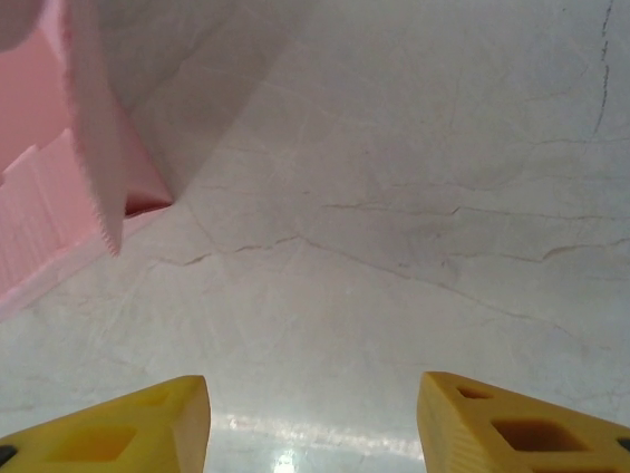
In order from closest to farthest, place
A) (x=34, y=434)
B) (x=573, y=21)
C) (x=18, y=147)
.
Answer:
(x=34, y=434) → (x=573, y=21) → (x=18, y=147)

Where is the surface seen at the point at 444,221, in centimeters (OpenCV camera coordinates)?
(4.8, -0.6, 16.4)

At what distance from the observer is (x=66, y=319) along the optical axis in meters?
0.201

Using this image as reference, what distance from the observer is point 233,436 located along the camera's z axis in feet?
0.604

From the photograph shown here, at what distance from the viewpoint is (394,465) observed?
6.68 inches

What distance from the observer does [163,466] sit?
0.068 meters

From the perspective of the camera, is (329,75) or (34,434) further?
(329,75)

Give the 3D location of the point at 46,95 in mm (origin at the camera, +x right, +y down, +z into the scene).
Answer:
(-125, -66, 199)

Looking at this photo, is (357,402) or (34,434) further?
(357,402)

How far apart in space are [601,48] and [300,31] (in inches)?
4.28

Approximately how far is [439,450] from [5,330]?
0.713 ft

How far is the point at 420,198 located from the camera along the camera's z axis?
0.545ft

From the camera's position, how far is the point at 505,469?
0.057 m

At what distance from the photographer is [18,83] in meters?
0.201

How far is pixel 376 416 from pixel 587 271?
0.306 ft

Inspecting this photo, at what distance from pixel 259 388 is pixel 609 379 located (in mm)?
129

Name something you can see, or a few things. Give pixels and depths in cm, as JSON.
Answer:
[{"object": "box", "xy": [9, 210], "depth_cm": 15.5}]

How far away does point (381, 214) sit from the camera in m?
0.169
